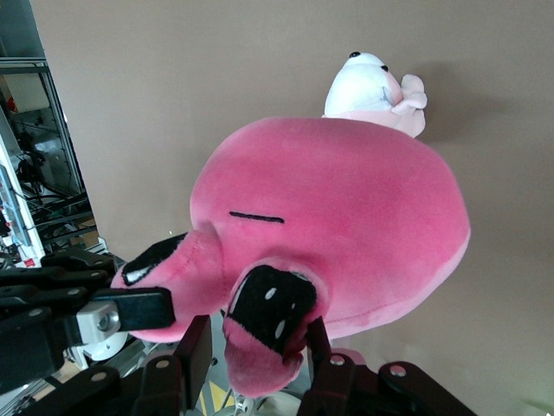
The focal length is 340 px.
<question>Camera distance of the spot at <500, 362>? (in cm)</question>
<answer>60.9</answer>
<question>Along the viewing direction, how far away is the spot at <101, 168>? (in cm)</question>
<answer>130.6</answer>
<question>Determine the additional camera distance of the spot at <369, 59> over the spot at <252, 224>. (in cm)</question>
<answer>24.4</answer>
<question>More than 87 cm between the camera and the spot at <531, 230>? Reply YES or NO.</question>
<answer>NO.</answer>
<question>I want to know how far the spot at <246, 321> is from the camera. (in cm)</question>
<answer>14.4</answer>
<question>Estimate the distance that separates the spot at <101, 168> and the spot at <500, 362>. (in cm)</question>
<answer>137.7</answer>
